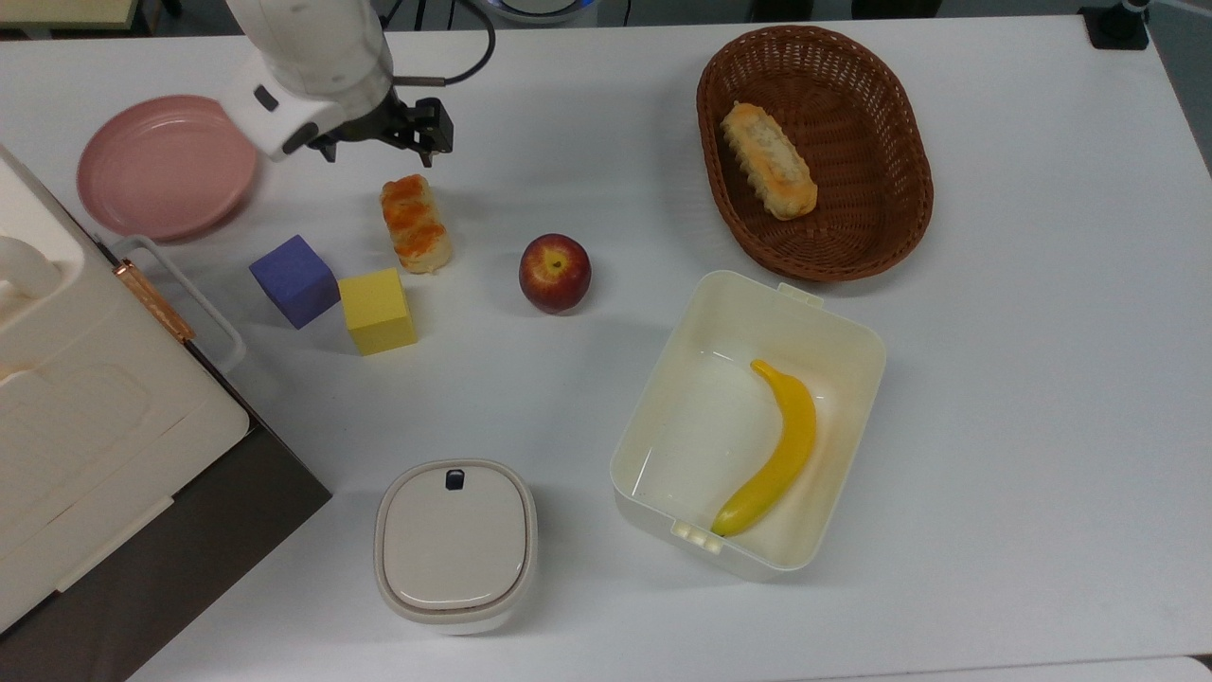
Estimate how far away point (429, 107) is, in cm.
73.3
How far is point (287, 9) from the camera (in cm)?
50.9
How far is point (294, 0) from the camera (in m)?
0.50
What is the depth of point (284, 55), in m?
0.55
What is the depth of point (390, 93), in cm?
68.9
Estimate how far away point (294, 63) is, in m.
0.56
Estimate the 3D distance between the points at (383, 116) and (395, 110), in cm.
2.2
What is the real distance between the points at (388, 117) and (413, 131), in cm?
6.5
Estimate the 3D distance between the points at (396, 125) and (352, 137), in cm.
4.8
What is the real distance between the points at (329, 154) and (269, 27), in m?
0.29
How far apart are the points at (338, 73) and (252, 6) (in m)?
0.09
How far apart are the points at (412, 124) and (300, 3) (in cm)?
26.2
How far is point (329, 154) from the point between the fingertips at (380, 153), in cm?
4.8
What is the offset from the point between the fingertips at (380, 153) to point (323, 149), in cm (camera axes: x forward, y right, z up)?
-3.5, -4.4, -0.3
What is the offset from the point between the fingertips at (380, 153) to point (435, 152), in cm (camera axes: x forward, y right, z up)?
-2.3, 5.9, -0.3
